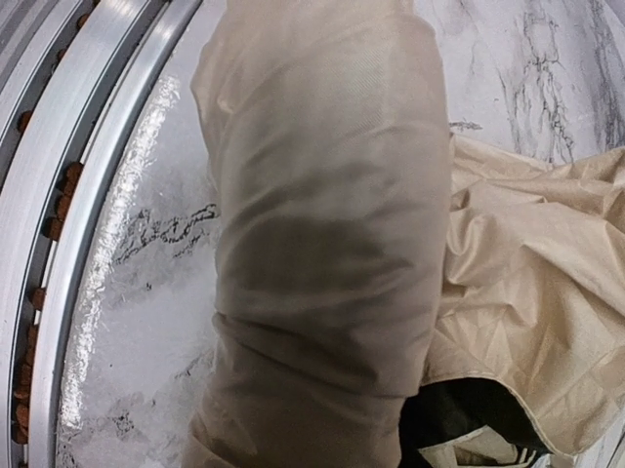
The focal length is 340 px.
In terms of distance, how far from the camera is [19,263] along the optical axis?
0.272ft

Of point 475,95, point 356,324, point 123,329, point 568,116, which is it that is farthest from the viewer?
point 568,116

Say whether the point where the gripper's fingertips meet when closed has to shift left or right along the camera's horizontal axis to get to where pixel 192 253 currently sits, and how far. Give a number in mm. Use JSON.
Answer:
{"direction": "left", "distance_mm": 35}

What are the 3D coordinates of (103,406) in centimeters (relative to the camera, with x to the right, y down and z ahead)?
(-6.6, 5.7, 8.7)

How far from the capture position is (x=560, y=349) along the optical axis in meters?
0.143

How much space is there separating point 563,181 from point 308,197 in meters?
0.170

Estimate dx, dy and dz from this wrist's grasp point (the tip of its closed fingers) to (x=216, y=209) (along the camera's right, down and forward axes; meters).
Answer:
(-0.029, -0.059, 0.009)

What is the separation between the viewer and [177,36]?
0.102 metres

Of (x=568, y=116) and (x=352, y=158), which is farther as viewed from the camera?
(x=568, y=116)

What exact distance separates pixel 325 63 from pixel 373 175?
3.1 cm

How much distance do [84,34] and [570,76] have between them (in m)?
0.298

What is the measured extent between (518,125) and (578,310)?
110mm

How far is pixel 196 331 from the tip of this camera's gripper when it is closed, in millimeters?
41

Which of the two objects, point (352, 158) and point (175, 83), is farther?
point (175, 83)

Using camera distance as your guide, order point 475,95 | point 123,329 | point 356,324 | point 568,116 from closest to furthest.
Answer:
point 356,324
point 123,329
point 475,95
point 568,116

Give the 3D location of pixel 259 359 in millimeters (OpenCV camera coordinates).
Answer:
(-10, 29, 72)

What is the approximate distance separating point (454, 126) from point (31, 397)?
198 millimetres

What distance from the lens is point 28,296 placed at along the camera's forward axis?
0.275 ft

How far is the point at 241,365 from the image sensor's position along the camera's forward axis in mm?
73

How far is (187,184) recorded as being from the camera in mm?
100

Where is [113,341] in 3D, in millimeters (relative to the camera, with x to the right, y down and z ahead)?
(-60, 34, 90)

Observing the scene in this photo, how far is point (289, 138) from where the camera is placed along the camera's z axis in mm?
75

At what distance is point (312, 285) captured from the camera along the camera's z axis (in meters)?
0.071

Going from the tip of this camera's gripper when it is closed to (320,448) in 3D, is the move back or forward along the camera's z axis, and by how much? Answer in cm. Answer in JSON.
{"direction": "back", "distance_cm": 2.8}

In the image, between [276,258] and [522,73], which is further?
[522,73]

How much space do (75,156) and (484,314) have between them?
17.2 centimetres

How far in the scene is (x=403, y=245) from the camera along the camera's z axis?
7.1 cm
